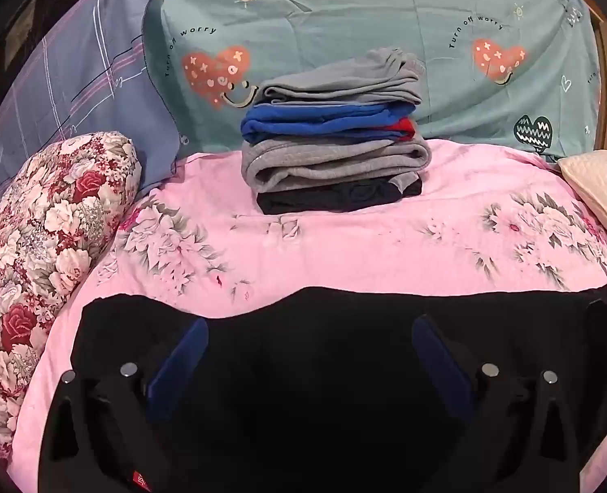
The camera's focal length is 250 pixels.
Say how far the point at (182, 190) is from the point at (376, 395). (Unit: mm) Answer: 439mm.
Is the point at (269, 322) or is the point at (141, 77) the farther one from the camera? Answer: The point at (141, 77).
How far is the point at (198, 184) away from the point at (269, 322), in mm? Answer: 325mm.
